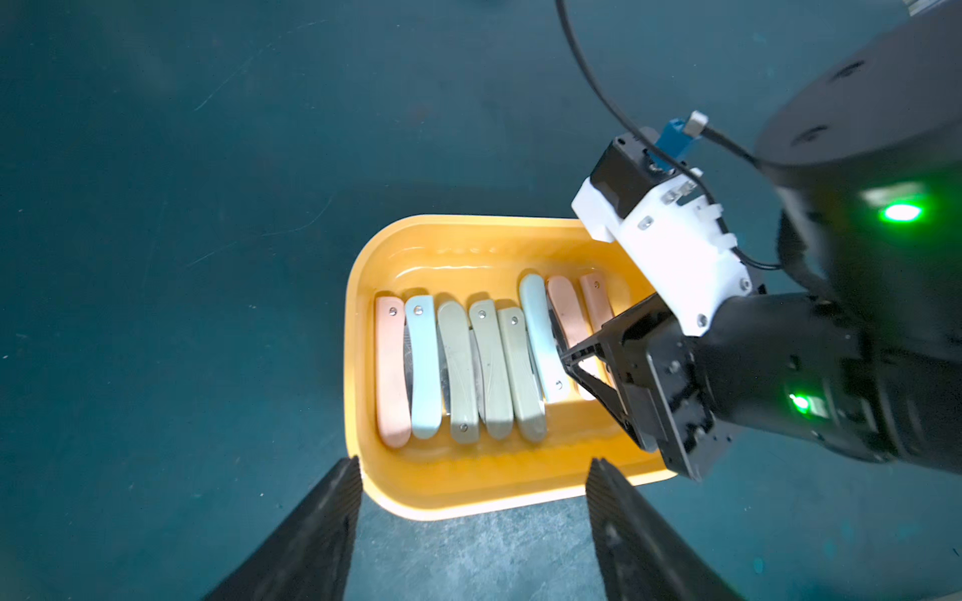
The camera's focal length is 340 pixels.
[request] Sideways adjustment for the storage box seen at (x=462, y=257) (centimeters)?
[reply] left 1.1cm
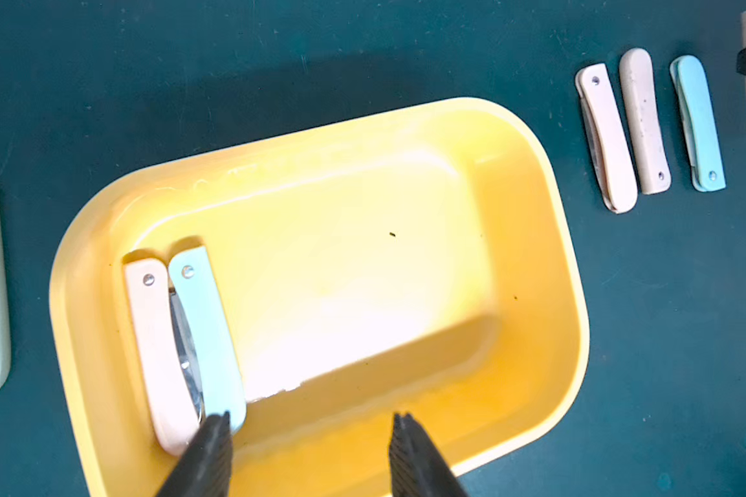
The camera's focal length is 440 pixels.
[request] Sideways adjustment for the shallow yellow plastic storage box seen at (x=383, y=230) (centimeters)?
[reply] right 4.1cm
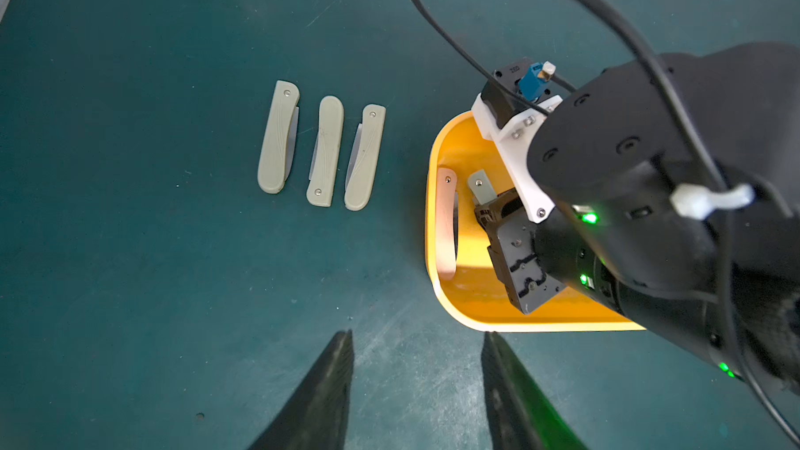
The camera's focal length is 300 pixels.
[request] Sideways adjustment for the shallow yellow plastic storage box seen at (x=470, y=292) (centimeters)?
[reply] right 4.5cm
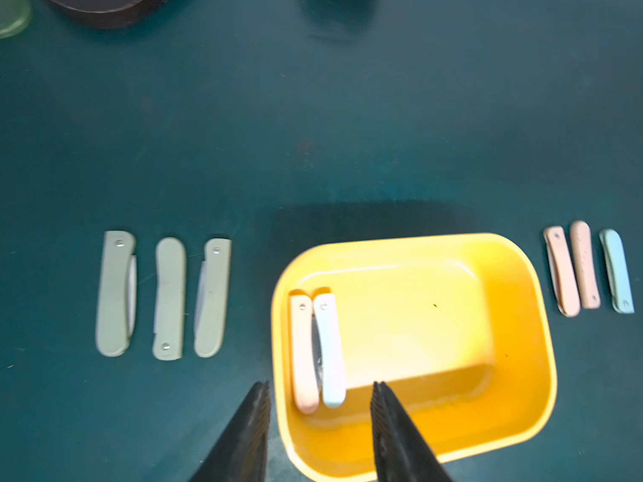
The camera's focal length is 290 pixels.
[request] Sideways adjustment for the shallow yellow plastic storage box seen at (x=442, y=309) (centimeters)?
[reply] right 12.4cm
